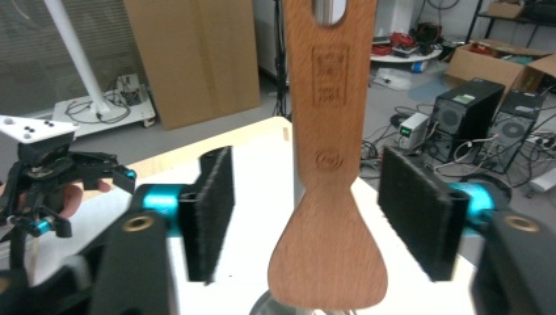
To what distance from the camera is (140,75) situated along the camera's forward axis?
242.0 cm

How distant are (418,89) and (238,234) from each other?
2.334m

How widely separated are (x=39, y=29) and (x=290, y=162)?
242.2 cm

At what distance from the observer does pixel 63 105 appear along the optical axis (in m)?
2.233

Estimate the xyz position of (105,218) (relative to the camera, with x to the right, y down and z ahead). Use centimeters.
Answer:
(-31.6, 11.3, 52.1)

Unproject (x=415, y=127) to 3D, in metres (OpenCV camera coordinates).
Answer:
(0.770, -0.163, 1.593)

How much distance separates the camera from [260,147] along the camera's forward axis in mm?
681

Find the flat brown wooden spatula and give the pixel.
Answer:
(332, 163)

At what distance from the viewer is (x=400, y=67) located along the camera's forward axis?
8.903 ft

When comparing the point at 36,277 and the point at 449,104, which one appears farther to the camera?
the point at 449,104

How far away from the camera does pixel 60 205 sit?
380mm

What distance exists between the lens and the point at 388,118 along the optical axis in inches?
78.87

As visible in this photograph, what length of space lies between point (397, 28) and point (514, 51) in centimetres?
100.7

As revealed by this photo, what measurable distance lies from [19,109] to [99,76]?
25.84 inches

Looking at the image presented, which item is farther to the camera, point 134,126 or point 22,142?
point 134,126

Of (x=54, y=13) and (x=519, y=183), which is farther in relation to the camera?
(x=54, y=13)

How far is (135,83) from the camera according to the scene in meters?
2.200

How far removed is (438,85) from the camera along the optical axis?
2.378 meters
